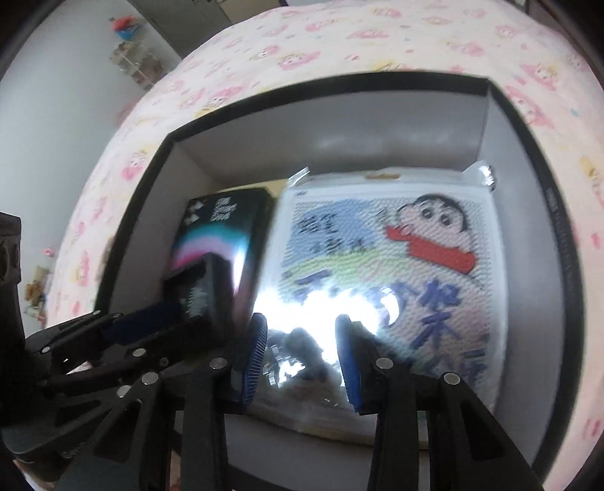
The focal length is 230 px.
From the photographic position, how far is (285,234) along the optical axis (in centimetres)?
17.5

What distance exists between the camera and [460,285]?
113 mm

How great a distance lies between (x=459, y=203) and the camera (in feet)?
0.417

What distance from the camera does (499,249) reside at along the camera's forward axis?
0.108 metres

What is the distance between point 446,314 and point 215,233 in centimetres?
18.8

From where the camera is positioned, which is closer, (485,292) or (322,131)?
(485,292)

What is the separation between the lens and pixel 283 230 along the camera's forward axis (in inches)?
6.97

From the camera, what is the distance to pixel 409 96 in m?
0.120

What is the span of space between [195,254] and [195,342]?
0.339 feet

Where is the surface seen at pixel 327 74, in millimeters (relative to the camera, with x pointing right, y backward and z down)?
(44, -273, -281)

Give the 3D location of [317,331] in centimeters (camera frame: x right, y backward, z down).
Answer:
(1.2, -14.0, 4.5)

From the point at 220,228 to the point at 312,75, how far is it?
291 mm

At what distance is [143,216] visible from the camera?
18.1 cm

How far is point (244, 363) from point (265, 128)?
18.3 centimetres

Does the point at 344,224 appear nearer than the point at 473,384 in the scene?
No

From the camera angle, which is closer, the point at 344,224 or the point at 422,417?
the point at 422,417

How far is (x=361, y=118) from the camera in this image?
0.153 m

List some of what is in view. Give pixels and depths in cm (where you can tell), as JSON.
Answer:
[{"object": "cartoon pack", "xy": [396, 257], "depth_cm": 13.5}, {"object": "container", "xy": [566, 302]}]
